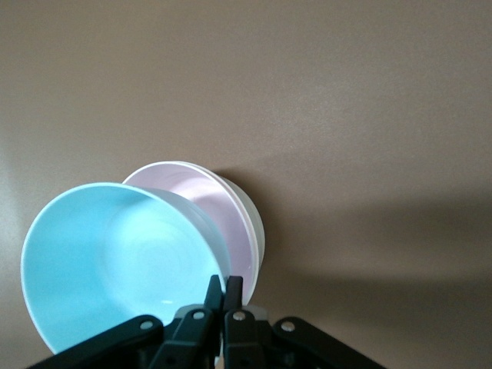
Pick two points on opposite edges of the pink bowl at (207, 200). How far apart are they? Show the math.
Physical size: about 10.9 cm
Opposite edges: (159, 162), (261, 263)
Size in pixels = sqrt((261 - 159)^2 + (263 - 162)^2) = 144 px
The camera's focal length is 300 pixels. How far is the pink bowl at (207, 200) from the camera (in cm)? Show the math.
Distance from the camera = focal length * physical size / size in pixels = 300 * 10.9 / 144 = 22.7 cm
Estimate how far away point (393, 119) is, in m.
0.19
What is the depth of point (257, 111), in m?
0.22
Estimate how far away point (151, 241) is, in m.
0.19
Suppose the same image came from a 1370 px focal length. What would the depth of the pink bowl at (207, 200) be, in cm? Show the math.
Distance from the camera = focal length * physical size / size in pixels = 1370 * 10.9 / 144 = 103.7 cm
